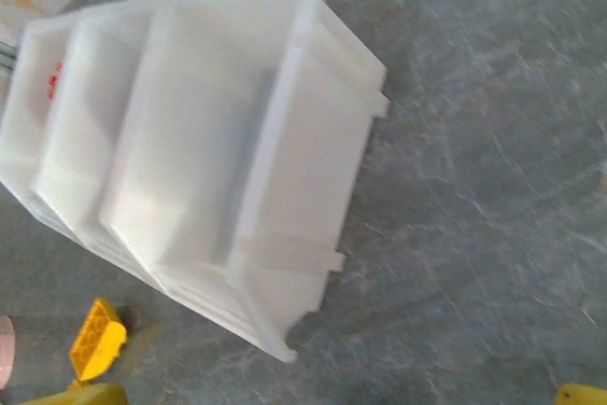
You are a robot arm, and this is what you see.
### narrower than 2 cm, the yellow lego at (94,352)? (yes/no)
no

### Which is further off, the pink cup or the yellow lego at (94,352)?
the pink cup

